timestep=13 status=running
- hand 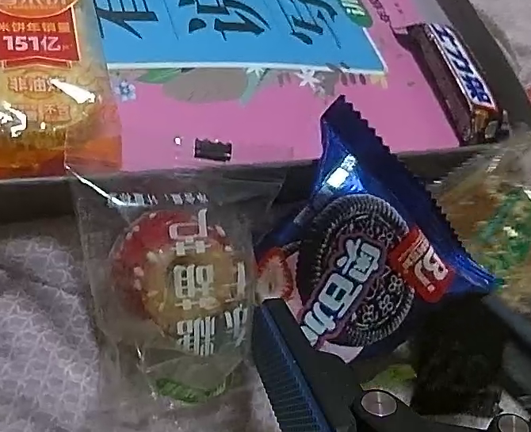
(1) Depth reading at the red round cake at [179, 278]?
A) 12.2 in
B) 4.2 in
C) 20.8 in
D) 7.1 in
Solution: B
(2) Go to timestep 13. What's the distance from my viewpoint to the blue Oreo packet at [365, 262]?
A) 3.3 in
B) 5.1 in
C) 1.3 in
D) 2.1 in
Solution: B
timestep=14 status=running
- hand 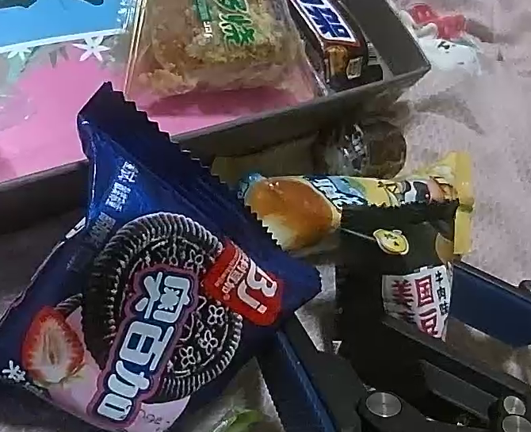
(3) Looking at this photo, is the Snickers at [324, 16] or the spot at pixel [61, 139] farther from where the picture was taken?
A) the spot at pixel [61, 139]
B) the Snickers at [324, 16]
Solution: B
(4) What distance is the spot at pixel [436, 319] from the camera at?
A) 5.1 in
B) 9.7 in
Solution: A
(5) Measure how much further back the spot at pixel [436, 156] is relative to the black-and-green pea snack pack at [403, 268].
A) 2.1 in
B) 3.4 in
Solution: B
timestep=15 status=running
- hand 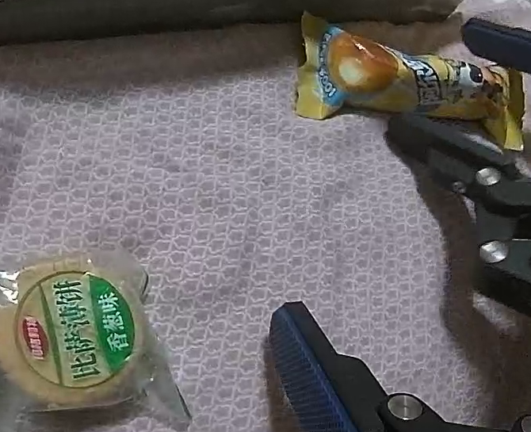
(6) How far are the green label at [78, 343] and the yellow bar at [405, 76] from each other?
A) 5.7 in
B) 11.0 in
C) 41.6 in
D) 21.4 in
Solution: A
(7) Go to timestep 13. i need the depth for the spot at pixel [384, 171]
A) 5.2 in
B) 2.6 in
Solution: A
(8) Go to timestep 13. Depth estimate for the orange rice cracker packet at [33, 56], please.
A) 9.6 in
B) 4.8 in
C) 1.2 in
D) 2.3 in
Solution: B
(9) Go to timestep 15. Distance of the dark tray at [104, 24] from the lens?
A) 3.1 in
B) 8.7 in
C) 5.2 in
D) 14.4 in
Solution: C
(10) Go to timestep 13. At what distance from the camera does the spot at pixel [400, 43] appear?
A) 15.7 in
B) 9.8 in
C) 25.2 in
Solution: B
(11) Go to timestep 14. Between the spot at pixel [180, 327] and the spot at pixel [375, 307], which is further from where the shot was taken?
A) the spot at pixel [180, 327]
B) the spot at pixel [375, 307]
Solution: B
